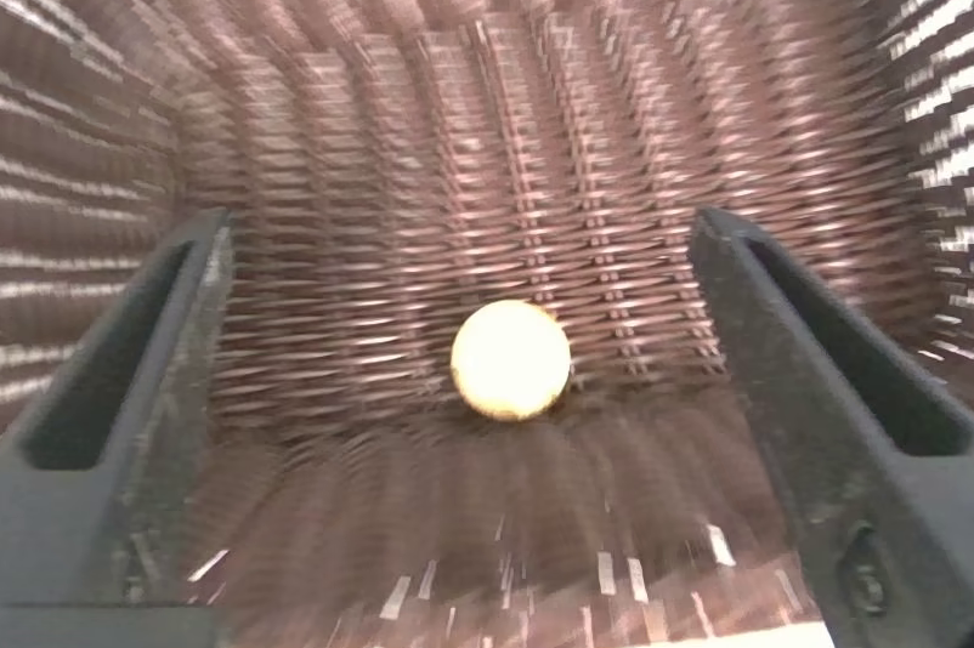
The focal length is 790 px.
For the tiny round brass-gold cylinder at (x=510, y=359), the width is 39 millimeters.
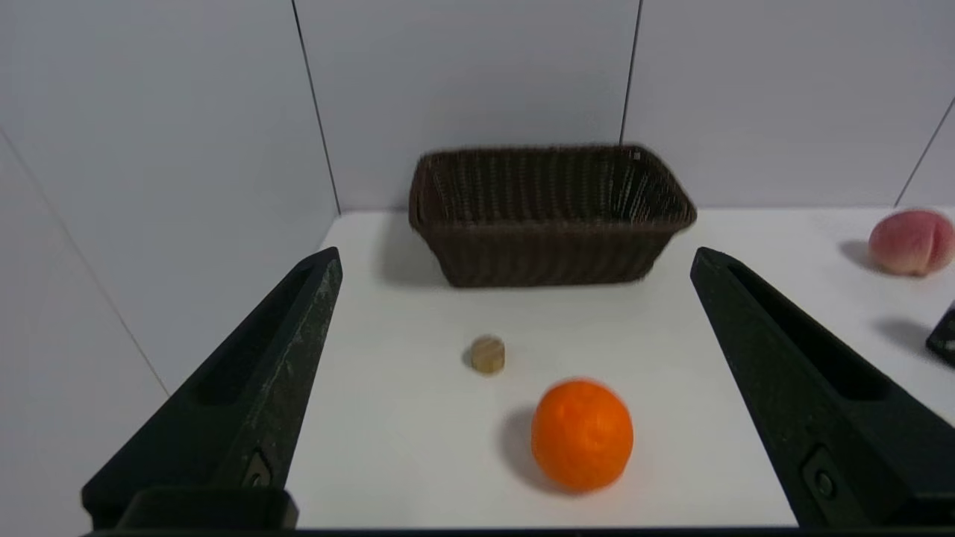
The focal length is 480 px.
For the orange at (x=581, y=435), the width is 70 millimeters.
